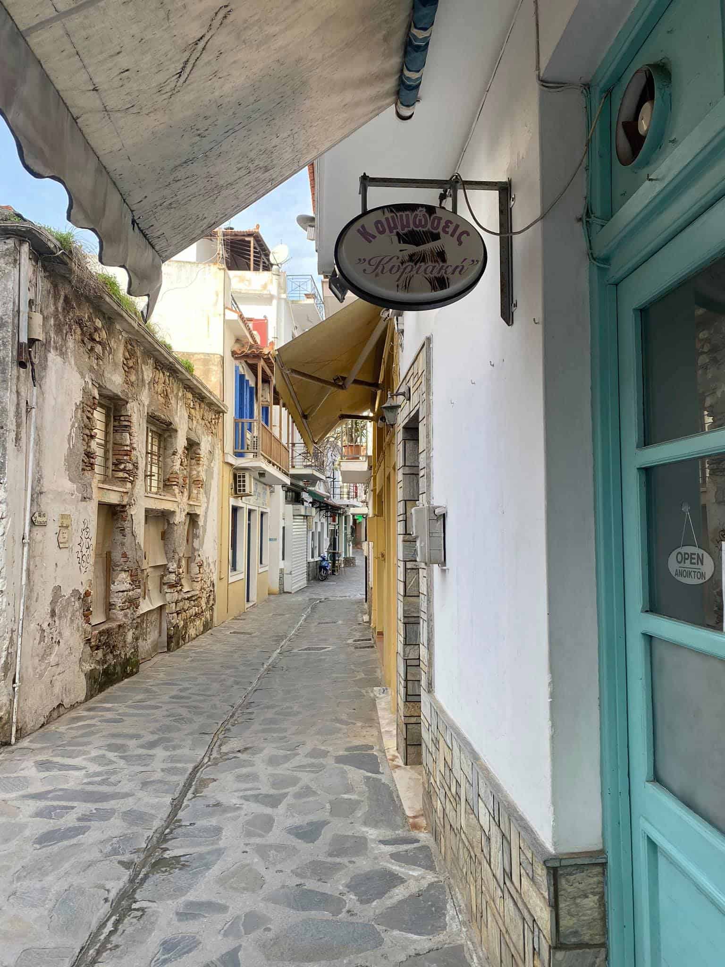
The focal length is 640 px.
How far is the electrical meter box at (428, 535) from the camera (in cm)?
367.8
